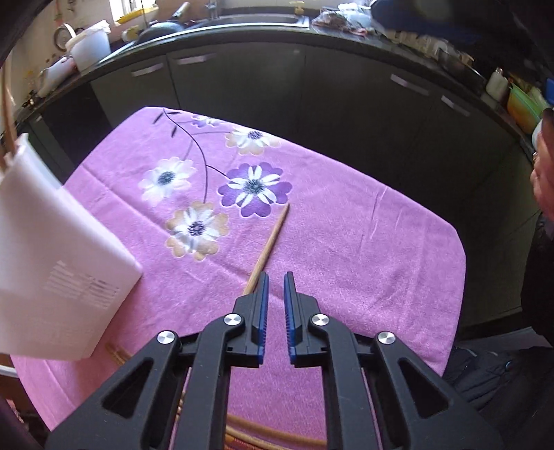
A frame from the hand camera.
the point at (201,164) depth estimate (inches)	9.2
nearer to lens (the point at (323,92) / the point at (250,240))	point at (250,240)
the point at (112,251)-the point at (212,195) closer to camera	point at (112,251)
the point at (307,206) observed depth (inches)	8.2
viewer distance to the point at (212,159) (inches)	9.3
